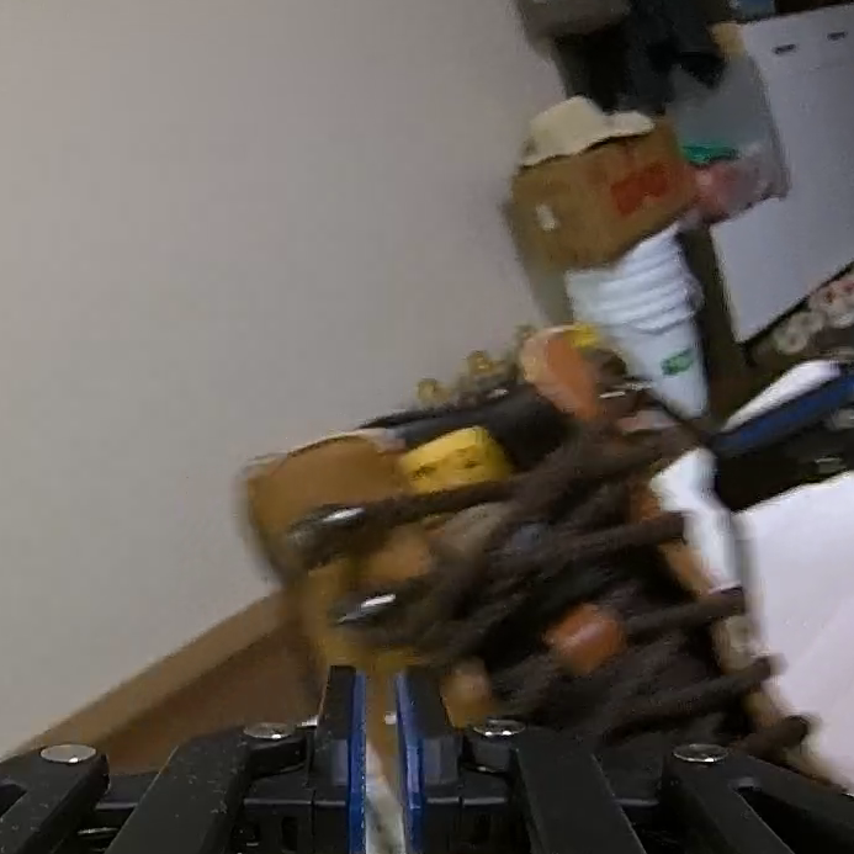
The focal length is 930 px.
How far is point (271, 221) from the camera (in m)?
1.935
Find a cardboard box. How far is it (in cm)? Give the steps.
Position in the image: (595, 203)
Opposite edges: (587, 150), (623, 253)
Apparent size = √((623 - 587)² + (253 - 150)²) = 109 px
Actual size ≈ 25.4 cm
Depth = focal length · actual size / apparent size = 930 · 25.4 / 109 = 216.7 cm
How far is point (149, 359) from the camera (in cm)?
183.0
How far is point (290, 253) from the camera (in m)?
1.969
